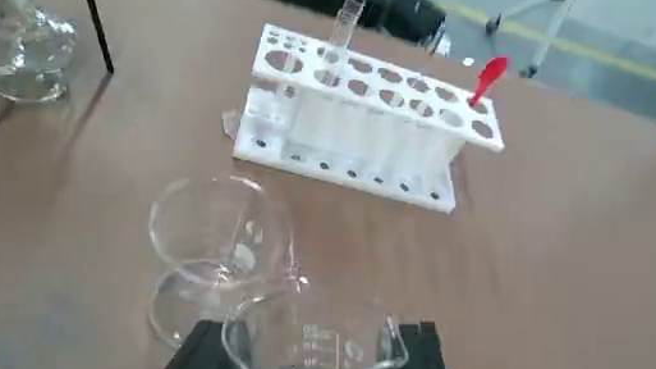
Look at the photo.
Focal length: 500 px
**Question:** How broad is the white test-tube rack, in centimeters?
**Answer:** 11.7 centimeters

